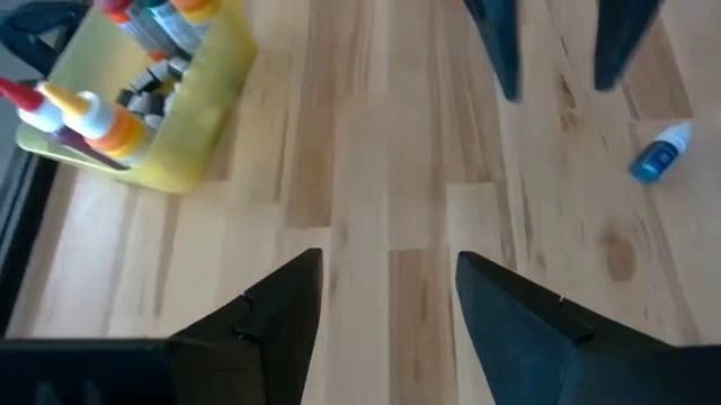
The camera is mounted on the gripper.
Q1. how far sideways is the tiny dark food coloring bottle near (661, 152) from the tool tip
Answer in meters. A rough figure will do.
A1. Close to 0.19 m right.

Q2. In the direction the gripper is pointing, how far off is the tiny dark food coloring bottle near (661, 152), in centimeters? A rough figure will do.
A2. About 14 cm along the axis.

